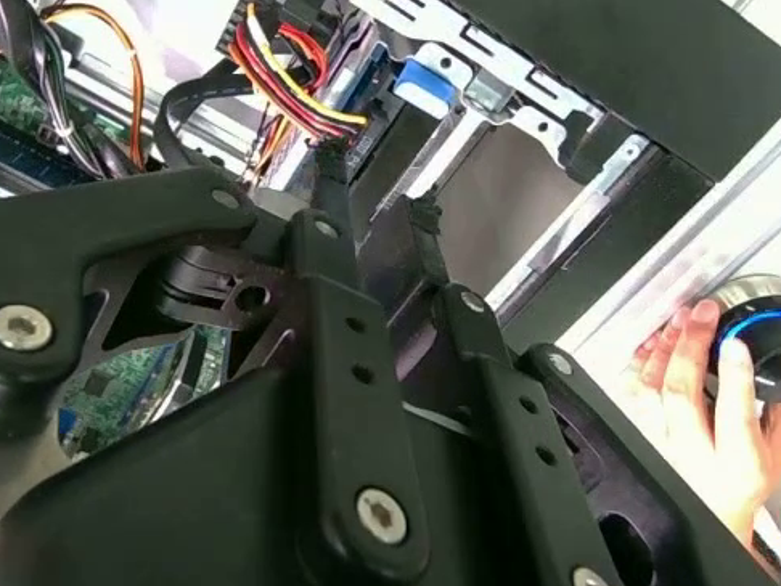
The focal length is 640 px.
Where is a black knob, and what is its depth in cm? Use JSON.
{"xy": [764, 310], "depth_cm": 37.5}
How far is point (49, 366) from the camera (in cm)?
6.6
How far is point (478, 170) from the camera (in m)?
0.327
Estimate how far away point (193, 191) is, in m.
0.106
